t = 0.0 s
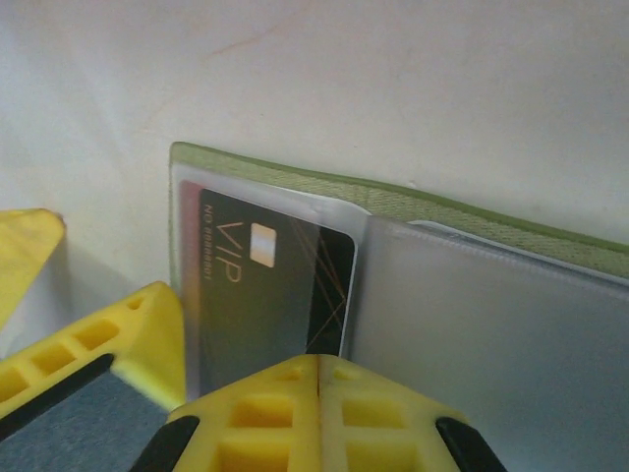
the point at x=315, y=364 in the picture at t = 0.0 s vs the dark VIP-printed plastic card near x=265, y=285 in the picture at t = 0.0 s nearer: the point at x=315, y=364 in the picture at t = 0.0 s
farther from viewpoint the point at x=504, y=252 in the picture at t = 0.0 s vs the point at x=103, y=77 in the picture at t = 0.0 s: the point at x=103, y=77 in the picture at t = 0.0 s
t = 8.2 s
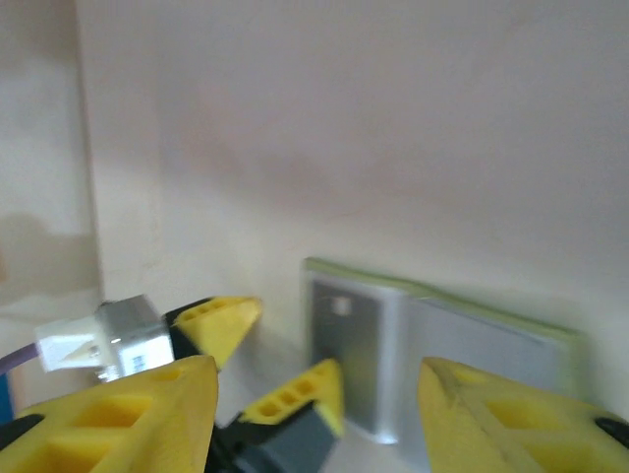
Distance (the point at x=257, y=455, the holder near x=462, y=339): 116 mm
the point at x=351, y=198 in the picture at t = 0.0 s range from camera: 97 mm
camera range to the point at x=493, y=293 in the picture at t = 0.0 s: 85 mm
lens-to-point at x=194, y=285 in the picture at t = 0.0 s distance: 139 mm
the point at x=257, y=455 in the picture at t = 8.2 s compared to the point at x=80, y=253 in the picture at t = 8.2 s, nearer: the point at x=257, y=455 in the picture at t = 8.2 s
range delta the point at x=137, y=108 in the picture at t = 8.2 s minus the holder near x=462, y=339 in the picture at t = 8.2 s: 227 mm
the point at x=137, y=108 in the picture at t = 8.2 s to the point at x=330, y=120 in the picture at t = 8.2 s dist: 283 mm
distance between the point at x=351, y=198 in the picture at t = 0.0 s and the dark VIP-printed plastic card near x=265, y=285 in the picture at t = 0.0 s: 41 mm
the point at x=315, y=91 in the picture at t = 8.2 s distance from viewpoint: 236 mm
